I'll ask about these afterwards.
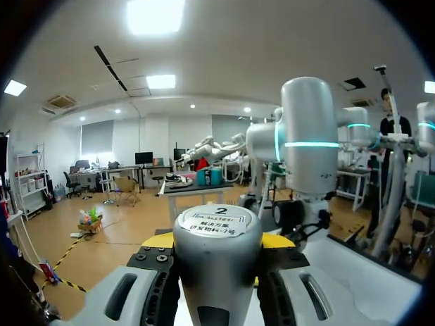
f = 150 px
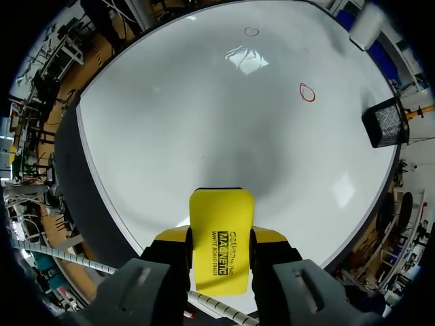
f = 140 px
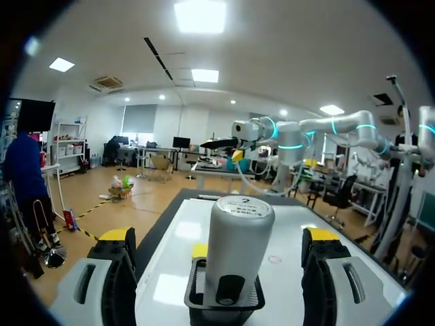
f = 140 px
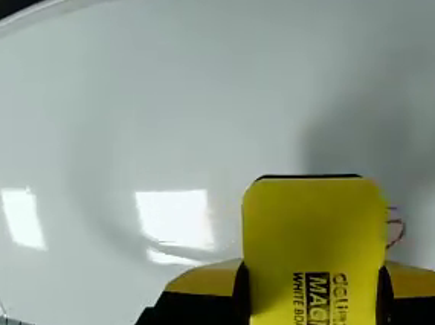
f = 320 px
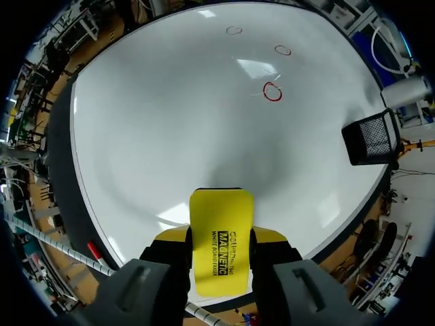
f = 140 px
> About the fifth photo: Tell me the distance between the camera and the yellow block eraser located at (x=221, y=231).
9 cm, roughly.
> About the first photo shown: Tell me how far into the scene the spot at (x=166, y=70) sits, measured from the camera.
Approximately 222 cm.
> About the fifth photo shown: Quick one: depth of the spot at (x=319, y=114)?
Looks like 18 cm.
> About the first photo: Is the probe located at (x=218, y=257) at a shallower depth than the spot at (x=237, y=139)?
Yes.
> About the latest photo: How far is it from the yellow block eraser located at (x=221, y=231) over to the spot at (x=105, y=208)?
I'd say 20 cm.
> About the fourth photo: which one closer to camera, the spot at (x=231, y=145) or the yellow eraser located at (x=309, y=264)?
I'd say the yellow eraser located at (x=309, y=264).
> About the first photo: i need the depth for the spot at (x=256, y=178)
The depth is 228 cm.
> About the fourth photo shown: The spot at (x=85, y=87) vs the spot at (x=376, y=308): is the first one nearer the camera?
No.
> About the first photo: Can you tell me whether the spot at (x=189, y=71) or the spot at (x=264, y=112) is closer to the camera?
The spot at (x=189, y=71), I think.
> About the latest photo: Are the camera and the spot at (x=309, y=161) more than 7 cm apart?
Yes.
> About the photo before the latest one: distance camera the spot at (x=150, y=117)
18 cm or so.
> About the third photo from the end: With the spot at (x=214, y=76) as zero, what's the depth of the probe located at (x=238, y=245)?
I'd say -269 cm.
